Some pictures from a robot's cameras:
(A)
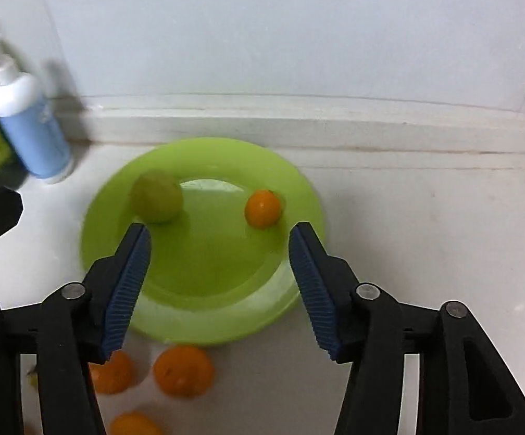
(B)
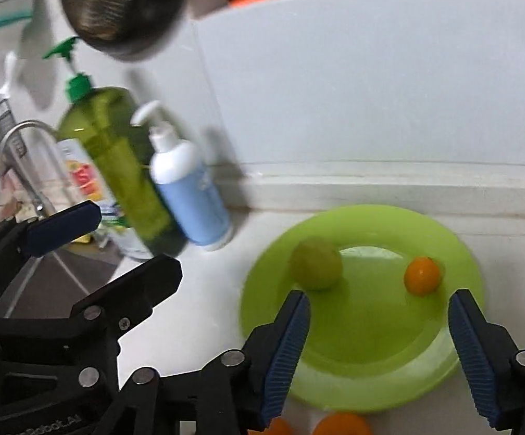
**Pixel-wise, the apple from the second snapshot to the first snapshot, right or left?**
Left

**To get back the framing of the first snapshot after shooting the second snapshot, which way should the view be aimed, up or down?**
Down

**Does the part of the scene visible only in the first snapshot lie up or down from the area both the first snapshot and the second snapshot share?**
Down

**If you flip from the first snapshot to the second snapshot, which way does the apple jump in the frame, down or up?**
Down

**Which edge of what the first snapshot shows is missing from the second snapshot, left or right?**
Right

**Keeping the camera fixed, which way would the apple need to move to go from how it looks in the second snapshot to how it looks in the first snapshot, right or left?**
Left

